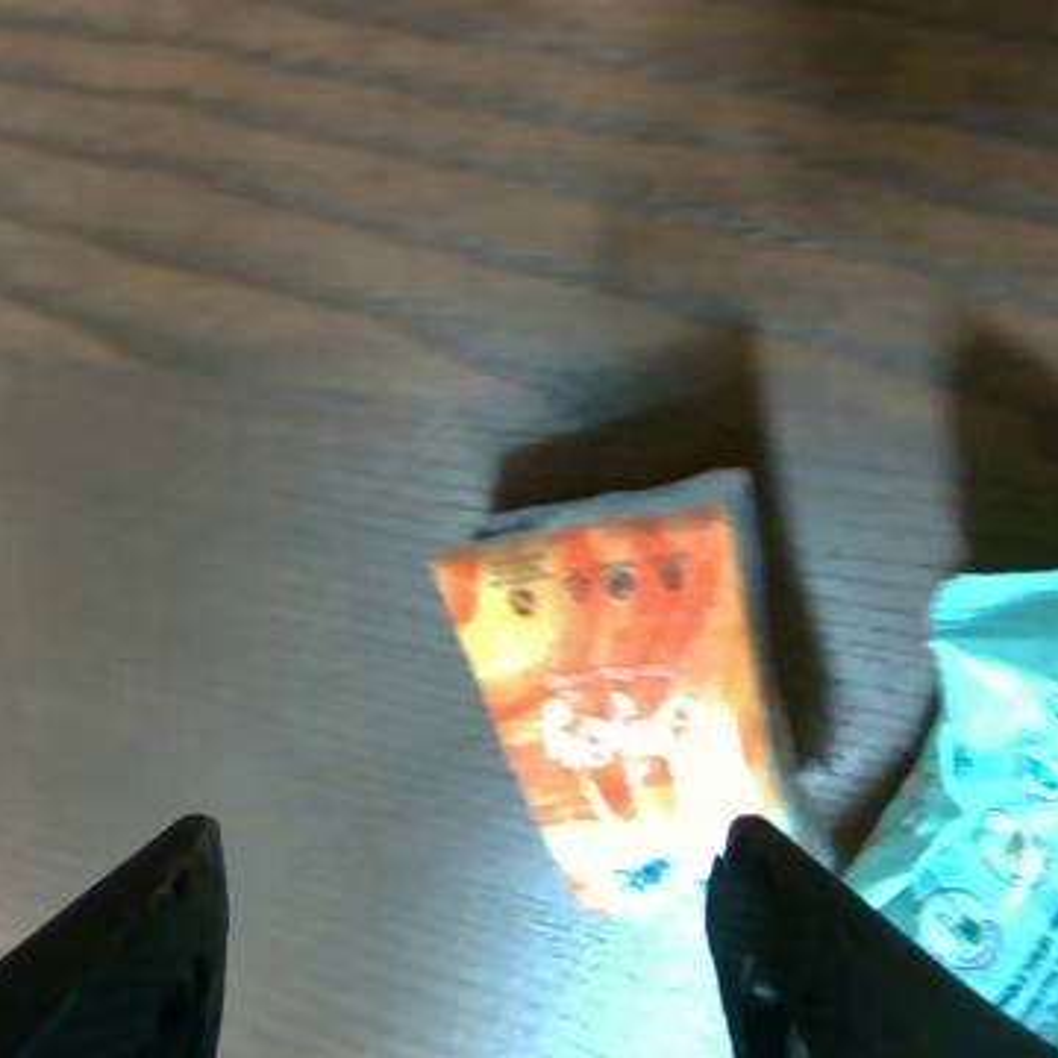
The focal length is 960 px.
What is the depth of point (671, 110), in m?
0.15
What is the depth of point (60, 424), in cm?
20.5
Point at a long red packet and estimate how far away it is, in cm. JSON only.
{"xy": [598, 592], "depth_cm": 14.7}
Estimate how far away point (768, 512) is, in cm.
16.8
